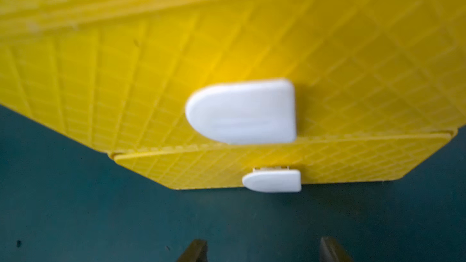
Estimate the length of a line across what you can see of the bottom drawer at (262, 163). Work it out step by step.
Real size ≈ 17.8 cm
Edges: (132, 170), (430, 155)
Size in pixels = √((430 − 132)² + (170 − 155)²) = 298 px
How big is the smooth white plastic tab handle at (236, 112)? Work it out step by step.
Real size ≈ 3.5 cm
Edges: (186, 114), (295, 110)
Size in pixels = √((295 − 186)² + (114 − 110)²) = 109 px
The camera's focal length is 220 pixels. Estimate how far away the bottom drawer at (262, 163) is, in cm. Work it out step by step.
Distance = focal length × real size ÷ size in pixels = 220 × 17.8 ÷ 298 = 13.1 cm
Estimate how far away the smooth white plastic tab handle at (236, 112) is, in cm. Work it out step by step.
Distance = focal length × real size ÷ size in pixels = 220 × 3.5 ÷ 109 = 7.1 cm
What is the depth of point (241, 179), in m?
0.160
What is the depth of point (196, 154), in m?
0.118
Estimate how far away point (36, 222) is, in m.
0.197
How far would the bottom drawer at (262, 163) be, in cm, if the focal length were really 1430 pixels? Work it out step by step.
Distance = focal length × real size ÷ size in pixels = 1430 × 17.8 ÷ 298 = 85.4 cm
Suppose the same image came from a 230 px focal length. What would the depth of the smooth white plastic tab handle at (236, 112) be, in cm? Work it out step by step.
Distance = focal length × real size ÷ size in pixels = 230 × 3.5 ÷ 109 = 7.4 cm
